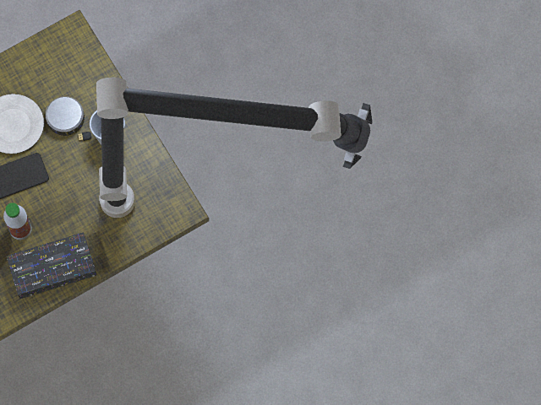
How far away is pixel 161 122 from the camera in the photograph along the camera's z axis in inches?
216.33

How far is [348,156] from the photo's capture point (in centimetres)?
415.2

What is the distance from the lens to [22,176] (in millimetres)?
4530

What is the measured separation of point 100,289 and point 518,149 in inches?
46.44

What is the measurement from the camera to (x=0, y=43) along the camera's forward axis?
5564 millimetres

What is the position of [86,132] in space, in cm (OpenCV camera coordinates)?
(-41.1, -15.6, 455.8)

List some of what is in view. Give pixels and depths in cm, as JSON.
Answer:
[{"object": "box", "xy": [51, 265], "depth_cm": 444.0}]

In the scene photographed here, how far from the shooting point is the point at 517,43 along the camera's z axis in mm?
5561

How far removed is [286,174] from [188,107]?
1.57m

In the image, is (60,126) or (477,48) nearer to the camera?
(60,126)

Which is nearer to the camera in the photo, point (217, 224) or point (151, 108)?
point (151, 108)

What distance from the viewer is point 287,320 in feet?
17.49

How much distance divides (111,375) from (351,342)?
63.0 centimetres

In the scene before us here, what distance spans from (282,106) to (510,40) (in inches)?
69.59

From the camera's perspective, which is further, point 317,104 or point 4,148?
point 4,148

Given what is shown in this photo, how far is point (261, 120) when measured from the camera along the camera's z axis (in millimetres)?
3919

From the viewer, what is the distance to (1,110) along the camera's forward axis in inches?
180.24

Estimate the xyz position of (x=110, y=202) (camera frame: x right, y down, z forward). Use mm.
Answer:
(-350, -1, 4458)
